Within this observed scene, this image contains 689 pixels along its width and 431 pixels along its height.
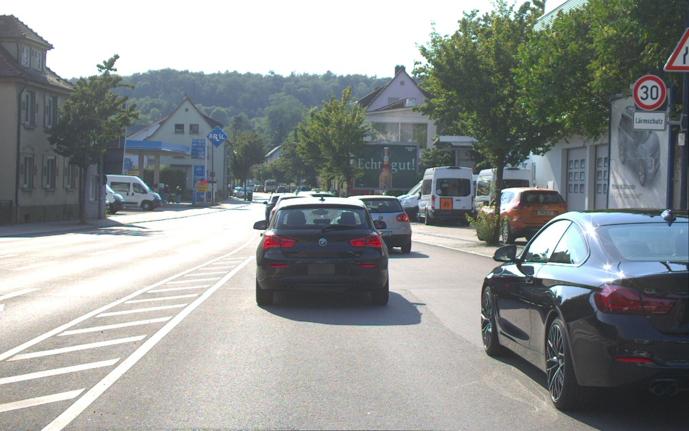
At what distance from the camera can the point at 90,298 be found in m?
17.7

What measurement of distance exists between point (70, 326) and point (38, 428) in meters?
6.09

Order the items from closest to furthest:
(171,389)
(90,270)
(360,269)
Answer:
(171,389) < (360,269) < (90,270)

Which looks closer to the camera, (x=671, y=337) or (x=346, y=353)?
(x=671, y=337)

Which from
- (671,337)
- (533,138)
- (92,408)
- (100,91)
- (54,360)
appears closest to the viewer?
(671,337)

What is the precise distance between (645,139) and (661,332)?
1767 centimetres

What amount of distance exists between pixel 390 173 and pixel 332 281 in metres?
56.8

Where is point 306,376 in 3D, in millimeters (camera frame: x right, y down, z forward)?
(-302, 1395, 10420)

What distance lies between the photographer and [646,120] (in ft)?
69.0

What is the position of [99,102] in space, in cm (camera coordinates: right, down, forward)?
(-1150, -510, 5824)

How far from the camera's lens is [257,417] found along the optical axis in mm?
8453

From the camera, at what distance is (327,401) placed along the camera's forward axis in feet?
29.8

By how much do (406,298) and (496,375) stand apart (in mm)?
7354

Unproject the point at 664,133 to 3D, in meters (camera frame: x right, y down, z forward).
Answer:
(5.51, -1.33, 21.03)

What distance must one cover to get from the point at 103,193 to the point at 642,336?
62038 millimetres

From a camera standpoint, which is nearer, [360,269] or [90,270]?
[360,269]

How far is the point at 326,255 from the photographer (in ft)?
50.3

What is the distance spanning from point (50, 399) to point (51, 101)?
166ft

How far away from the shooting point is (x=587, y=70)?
83.6ft

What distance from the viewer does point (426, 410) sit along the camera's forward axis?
346 inches

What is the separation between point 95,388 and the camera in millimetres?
9798

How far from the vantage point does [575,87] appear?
25.4 metres
